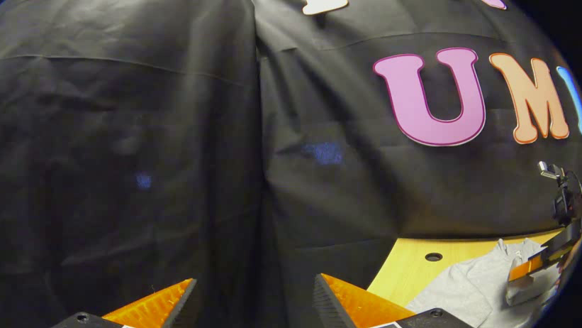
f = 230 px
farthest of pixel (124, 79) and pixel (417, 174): pixel (417, 174)
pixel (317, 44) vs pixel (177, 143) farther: pixel (317, 44)
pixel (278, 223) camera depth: 711 mm
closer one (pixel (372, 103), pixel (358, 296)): pixel (358, 296)
